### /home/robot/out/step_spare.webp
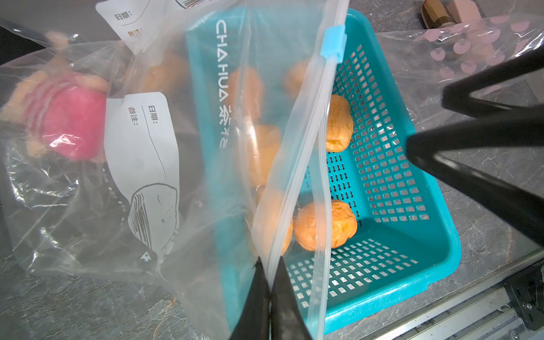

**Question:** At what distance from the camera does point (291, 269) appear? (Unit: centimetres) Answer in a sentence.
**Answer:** The z-distance from the camera to point (291, 269) is 25.6 cm.

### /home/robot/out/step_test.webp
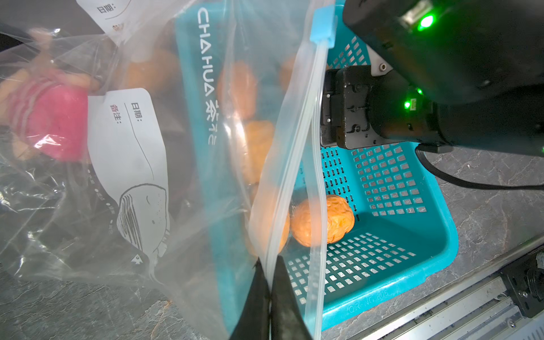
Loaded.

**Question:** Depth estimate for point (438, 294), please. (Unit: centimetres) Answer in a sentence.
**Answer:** The range from the camera to point (438, 294) is 30.5 cm.

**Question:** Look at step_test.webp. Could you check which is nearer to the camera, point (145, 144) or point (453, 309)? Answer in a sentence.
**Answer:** Of point (145, 144) and point (453, 309), the shallower in depth is point (145, 144).

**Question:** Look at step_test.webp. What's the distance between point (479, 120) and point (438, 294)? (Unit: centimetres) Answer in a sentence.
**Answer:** Point (479, 120) and point (438, 294) sit about 34.5 cm from each other.

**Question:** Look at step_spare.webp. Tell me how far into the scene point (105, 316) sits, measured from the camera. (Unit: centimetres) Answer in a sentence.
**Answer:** The estimated depth of point (105, 316) from the camera is 23.2 cm.

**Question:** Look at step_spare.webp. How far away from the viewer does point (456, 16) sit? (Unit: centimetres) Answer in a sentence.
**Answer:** The z-distance from the camera to point (456, 16) is 47.5 cm.

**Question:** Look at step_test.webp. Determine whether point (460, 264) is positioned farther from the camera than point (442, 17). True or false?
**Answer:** true

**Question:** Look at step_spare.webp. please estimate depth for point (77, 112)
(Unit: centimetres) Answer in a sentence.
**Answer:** The distance between the lens and point (77, 112) is 20.3 cm.

